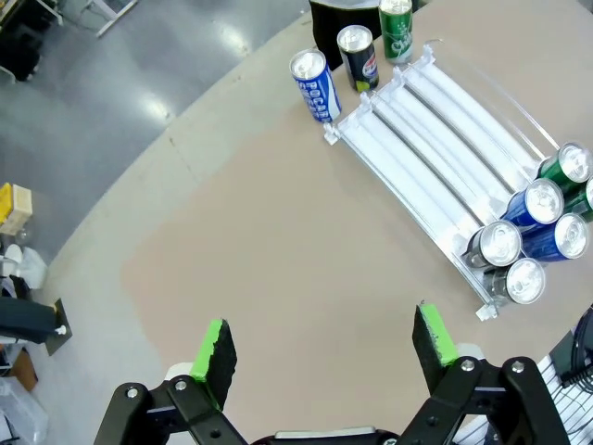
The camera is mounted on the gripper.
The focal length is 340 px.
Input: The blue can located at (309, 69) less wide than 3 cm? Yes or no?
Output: No.
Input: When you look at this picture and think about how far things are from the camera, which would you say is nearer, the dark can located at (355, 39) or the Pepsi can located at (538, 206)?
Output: Pepsi can
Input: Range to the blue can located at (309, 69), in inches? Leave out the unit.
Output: 16.8
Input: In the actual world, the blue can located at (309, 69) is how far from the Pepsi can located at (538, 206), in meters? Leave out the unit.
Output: 0.340
